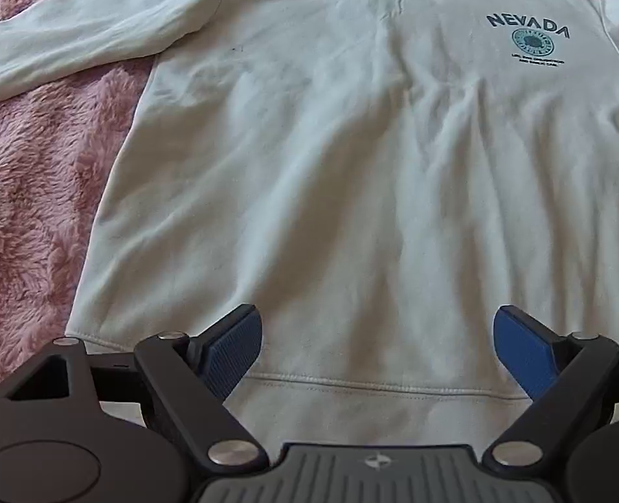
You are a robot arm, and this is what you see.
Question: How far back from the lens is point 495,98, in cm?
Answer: 35.6 centimeters

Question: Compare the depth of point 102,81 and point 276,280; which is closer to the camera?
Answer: Point 276,280

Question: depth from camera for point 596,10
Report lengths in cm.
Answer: 45.6 centimeters

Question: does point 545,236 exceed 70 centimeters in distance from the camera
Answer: No

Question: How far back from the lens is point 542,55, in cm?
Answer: 39.9 centimeters

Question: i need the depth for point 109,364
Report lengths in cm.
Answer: 9.6 centimeters

